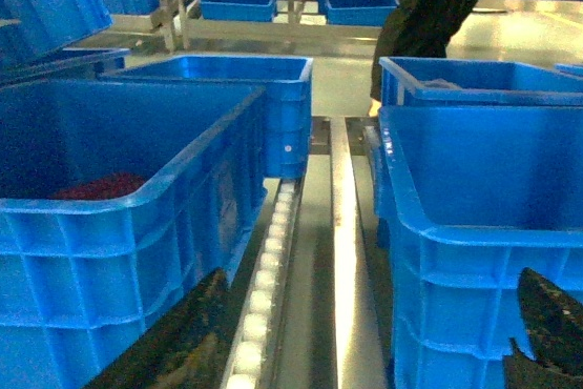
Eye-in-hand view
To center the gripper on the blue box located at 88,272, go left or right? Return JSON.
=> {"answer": "left"}
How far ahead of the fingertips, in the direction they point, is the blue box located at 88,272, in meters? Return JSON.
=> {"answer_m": 0.102}
